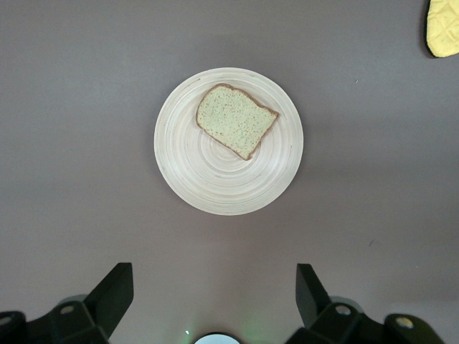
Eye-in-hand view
width across the plate at (222, 184): 29.8 cm.
the bread at (230, 116) real width: 13.9 cm.
